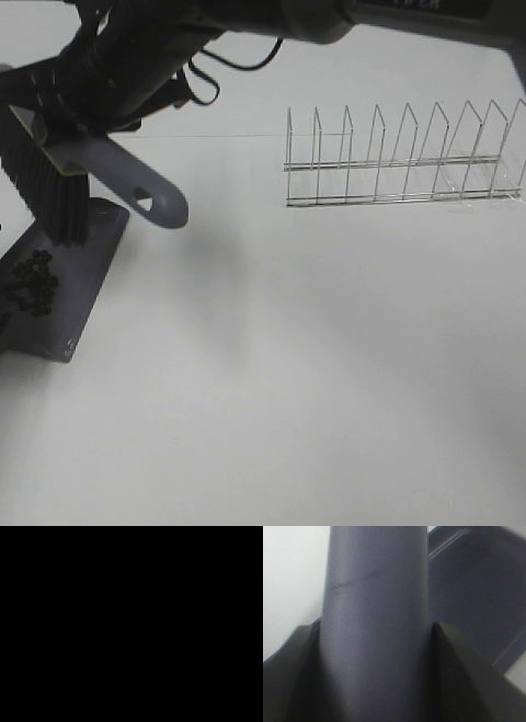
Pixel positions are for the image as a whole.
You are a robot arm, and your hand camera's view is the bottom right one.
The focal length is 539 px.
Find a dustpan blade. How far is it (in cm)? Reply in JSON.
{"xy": [506, 592], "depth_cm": 33.5}
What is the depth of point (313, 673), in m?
0.105
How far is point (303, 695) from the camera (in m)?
0.094
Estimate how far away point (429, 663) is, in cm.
11.2
